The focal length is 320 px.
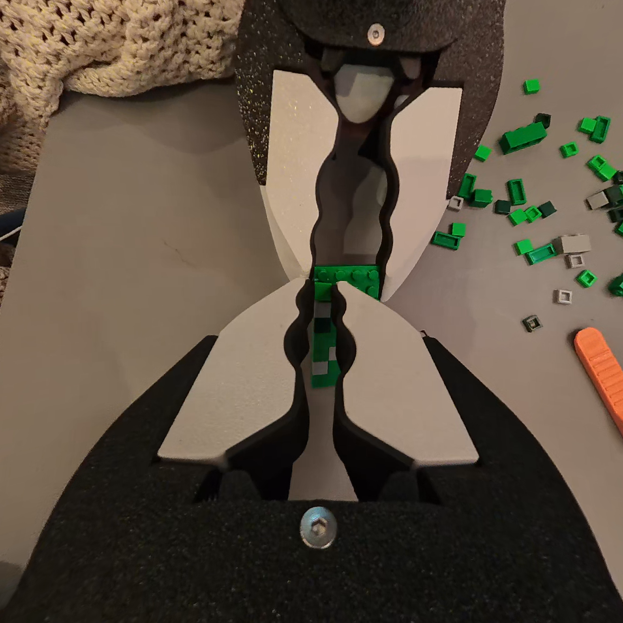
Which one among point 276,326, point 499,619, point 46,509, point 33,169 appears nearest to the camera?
point 499,619

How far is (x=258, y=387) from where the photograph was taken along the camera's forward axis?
7.9cm

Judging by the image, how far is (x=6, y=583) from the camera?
0.189m

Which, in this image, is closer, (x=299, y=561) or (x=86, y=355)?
(x=299, y=561)

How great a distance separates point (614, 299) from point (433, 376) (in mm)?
184

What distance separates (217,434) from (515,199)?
0.705 feet

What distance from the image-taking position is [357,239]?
199mm

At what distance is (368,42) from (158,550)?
15.0 centimetres

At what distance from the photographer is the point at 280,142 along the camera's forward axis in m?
0.126

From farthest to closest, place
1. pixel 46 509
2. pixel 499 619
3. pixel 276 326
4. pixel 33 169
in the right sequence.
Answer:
pixel 33 169 > pixel 46 509 > pixel 276 326 > pixel 499 619

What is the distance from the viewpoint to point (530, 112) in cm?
20.0

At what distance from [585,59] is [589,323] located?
0.174m

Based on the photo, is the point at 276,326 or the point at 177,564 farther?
the point at 276,326

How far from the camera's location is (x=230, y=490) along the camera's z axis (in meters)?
0.058

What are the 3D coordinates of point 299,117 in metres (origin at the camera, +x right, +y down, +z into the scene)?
(-0.004, -0.075, 0.123)

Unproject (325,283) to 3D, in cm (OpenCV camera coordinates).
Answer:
(0.7, -1.3, 14.5)

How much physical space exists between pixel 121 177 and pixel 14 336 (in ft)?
0.394

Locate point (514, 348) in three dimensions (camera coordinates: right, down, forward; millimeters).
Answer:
(121, 22, 185)

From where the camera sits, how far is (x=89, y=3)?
0.175 m

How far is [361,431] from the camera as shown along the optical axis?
2.68 inches

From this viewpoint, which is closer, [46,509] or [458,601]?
[458,601]

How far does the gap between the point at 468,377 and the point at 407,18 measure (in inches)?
4.74

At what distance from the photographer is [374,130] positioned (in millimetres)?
162
